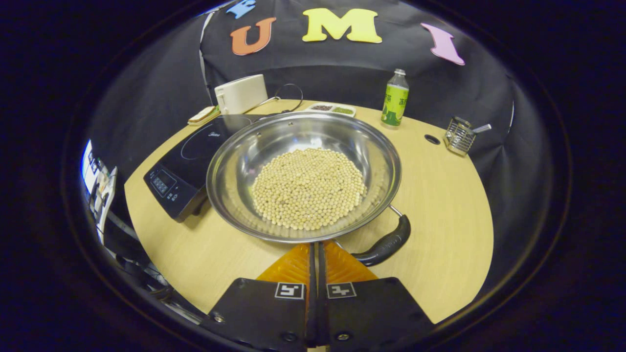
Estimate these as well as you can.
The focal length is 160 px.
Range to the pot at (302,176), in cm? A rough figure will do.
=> 24 centimeters
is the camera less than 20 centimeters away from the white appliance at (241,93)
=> No
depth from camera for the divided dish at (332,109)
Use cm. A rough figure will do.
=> 48 centimeters
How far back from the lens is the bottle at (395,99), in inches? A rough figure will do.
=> 13 inches
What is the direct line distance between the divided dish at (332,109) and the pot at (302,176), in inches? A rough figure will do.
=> 14 inches
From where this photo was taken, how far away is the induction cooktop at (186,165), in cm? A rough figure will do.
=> 23 centimeters
